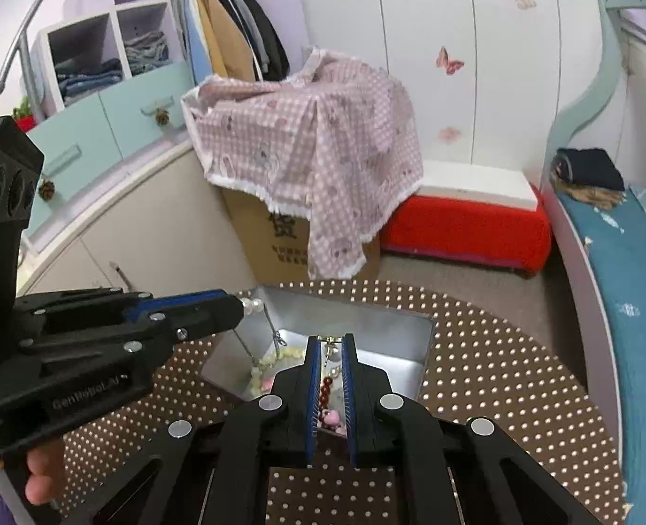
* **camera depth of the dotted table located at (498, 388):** 7in.
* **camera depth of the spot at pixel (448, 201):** 42in.
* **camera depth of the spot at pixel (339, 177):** 28in.
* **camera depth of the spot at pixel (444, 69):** 39in.
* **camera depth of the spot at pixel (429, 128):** 48in.
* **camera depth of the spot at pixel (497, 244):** 42in.
